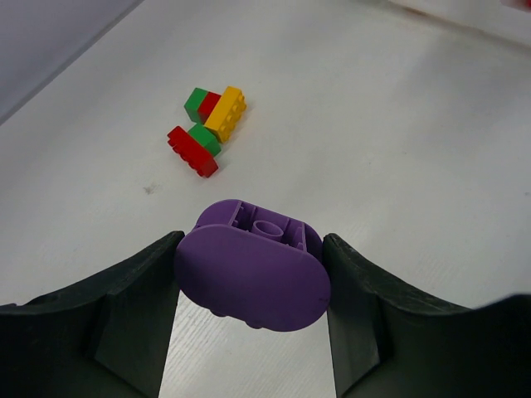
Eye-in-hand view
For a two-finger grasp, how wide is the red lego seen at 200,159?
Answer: 1.0 inches, roughly.
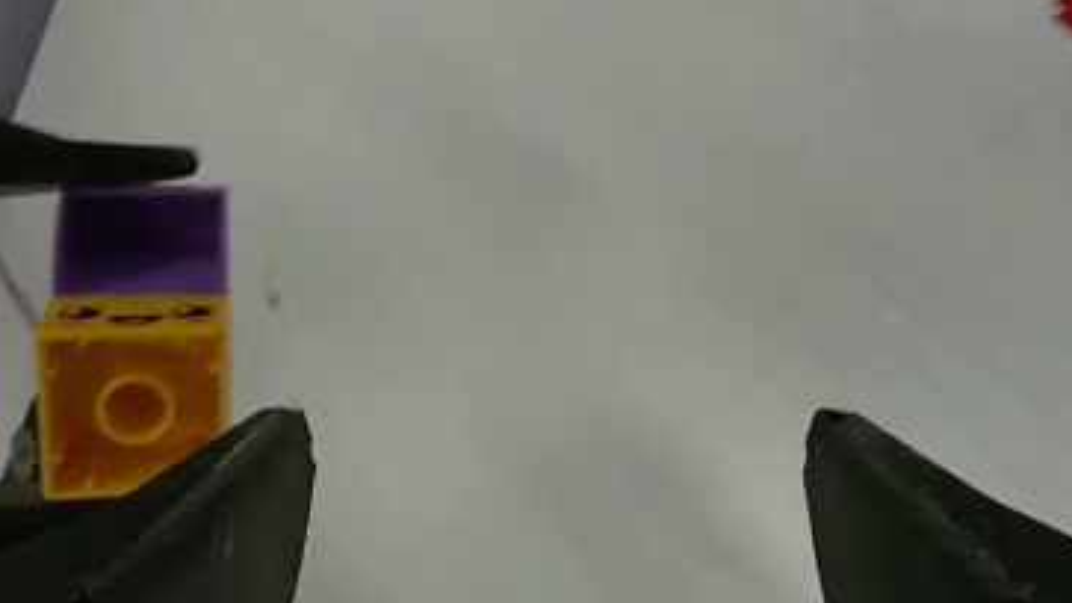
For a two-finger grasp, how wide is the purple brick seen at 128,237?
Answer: 1.2 inches, roughly.
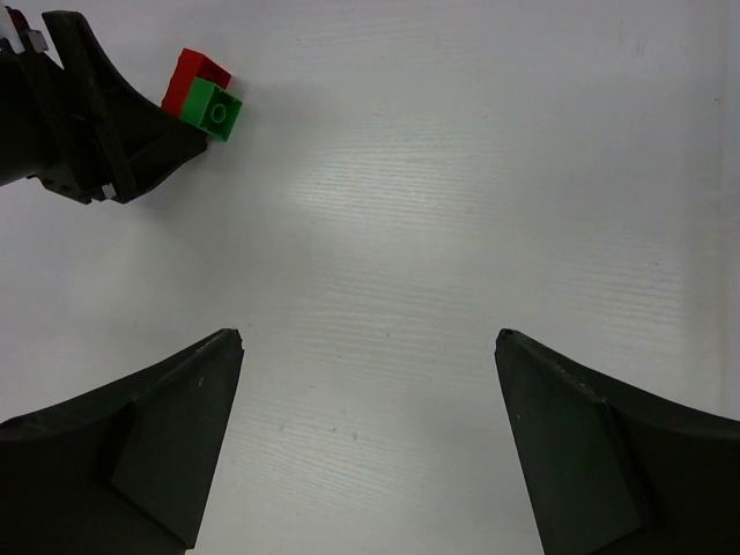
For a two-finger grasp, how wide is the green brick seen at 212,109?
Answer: 1.4 inches, roughly.
